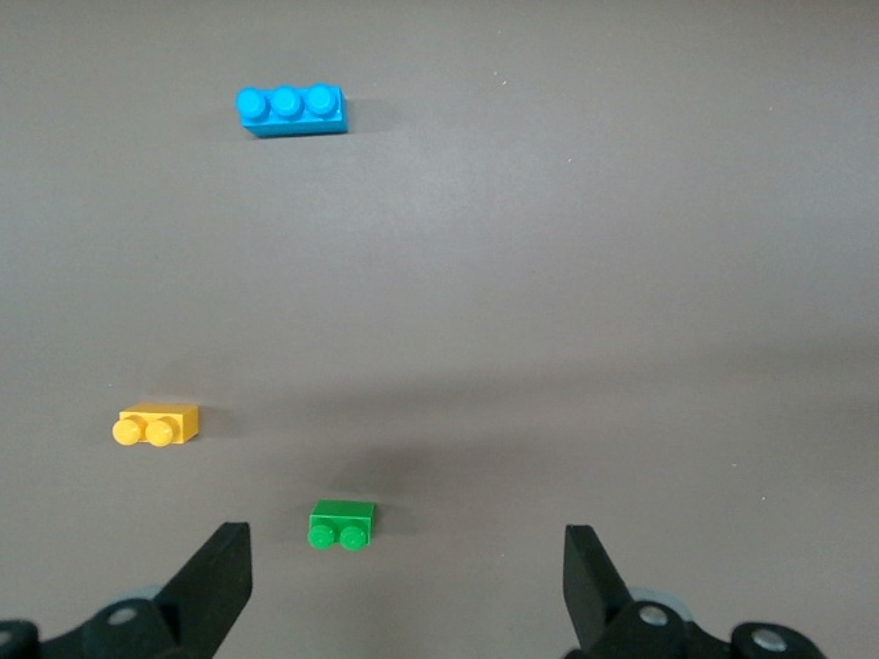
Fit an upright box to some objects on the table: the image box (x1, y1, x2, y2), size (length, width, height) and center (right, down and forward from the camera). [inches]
1. blue toy brick: [236, 82, 347, 137], [3.7, 1.4, 2.1], [-5.3, -8.0, 20.0] in
2. yellow toy brick: [113, 404, 199, 446], [2.5, 1.2, 2.1], [-11.2, 3.7, 21.2] in
3. green toy brick: [309, 500, 375, 552], [2.5, 1.2, 2.1], [-4.0, 8.0, 21.9] in

